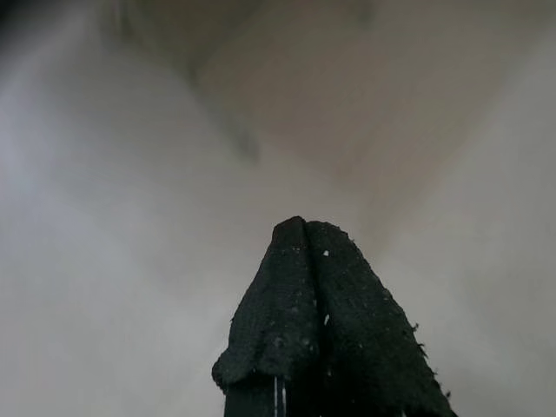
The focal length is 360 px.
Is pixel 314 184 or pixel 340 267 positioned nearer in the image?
pixel 340 267

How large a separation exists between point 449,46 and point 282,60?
41.3 cm

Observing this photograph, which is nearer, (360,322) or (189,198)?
(360,322)

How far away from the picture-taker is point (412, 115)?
845mm

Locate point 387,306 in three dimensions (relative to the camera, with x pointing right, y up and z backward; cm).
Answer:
(1.9, -1.8, -6.4)

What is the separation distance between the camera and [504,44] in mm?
855

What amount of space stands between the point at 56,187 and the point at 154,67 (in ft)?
1.332

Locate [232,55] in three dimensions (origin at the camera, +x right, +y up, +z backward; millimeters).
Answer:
(-129, 406, -939)

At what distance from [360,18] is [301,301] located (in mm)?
994

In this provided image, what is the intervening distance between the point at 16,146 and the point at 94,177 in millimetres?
259

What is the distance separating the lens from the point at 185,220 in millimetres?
836

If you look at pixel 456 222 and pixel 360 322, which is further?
pixel 456 222

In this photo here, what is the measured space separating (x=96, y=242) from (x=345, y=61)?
75.1 cm

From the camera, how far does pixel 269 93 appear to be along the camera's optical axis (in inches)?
35.17

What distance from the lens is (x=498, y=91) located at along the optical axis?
0.840 metres

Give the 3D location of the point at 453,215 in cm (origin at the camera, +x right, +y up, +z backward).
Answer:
(39.9, -1.7, -81.6)

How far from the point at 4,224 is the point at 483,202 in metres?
1.167

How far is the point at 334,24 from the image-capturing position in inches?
35.54

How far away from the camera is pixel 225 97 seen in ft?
2.980

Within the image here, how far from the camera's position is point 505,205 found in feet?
2.677

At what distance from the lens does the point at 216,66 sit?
0.937m
